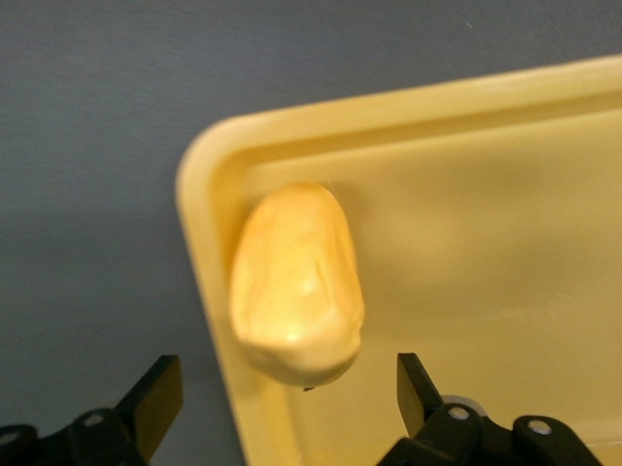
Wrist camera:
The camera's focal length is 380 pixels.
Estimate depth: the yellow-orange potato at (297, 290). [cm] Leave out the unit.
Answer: 16.4
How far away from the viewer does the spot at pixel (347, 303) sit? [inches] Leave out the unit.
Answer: 6.6
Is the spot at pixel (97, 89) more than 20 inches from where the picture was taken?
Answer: nope
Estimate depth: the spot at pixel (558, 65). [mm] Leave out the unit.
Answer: 188
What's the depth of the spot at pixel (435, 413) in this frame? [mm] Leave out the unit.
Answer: 108
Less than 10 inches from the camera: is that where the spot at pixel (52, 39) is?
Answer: yep
